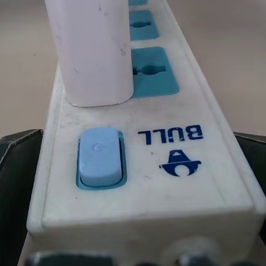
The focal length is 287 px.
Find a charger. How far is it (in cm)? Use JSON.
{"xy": [89, 25], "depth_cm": 7.2}
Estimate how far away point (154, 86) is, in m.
0.09
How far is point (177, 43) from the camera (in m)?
0.12
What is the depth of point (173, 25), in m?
0.13
